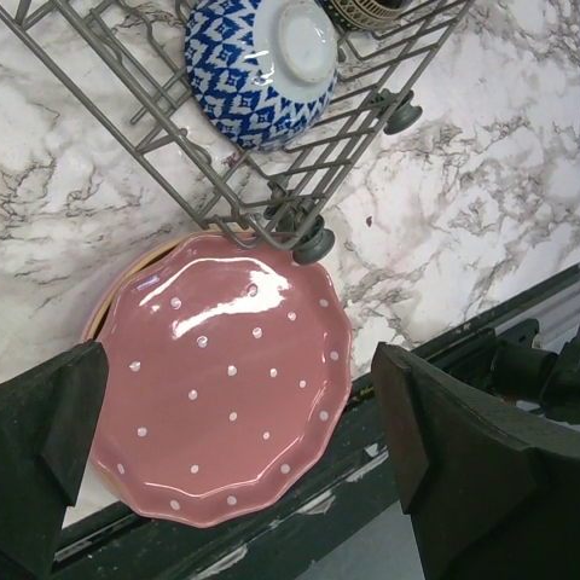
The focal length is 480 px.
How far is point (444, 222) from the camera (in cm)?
49.7
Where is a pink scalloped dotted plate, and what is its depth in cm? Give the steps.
Pixel: (226, 387)
Endpoints: (210, 230), (227, 519)
Span in the image = √((227 − 210)² + (519 − 230)²) = 289 px
Actual span ≈ 19.4 cm
Depth = focal length × actual span / span in the image = 480 × 19.4 / 289 = 32.2 cm
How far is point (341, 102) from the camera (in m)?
0.401
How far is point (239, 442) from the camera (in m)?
0.334
